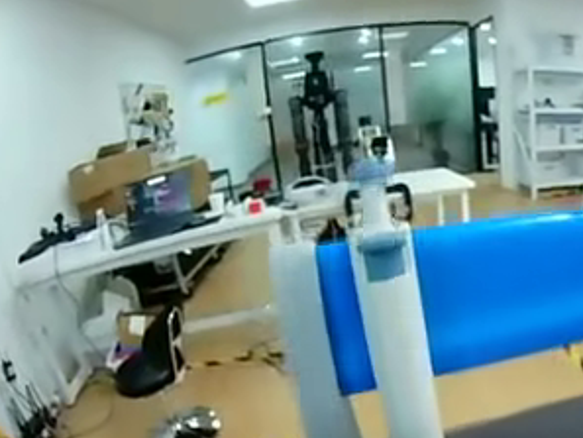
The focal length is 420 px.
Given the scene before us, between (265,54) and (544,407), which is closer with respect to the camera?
(544,407)

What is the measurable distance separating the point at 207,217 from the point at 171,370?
0.70 meters

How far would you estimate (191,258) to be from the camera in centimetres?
333.6

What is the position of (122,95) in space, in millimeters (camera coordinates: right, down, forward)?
(-1769, -1249, 3827)

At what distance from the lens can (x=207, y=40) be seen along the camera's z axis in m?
5.52

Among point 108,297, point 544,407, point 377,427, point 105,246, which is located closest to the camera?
point 544,407

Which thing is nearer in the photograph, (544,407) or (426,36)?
(544,407)

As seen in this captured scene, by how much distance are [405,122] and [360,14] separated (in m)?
1.68

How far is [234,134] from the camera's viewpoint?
5826 mm

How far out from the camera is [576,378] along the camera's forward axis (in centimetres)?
127.6

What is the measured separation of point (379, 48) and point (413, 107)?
0.96 meters

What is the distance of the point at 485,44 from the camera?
493.4 centimetres

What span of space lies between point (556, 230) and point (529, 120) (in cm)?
451.2

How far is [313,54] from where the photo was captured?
3.01 meters

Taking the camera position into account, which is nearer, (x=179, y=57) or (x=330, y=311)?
(x=330, y=311)

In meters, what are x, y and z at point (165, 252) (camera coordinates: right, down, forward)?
(-0.547, 0.117, 1.738)

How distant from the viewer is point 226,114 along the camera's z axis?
18.957ft

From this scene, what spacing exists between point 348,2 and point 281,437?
507.9cm

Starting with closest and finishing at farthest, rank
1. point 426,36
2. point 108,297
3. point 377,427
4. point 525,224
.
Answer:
point 525,224, point 377,427, point 108,297, point 426,36

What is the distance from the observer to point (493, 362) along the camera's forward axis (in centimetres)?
17.3

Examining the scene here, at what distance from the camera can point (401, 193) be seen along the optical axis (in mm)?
1589

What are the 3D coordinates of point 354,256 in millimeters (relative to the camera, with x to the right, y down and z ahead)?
(24, 14, 159)

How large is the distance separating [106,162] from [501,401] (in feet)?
9.71
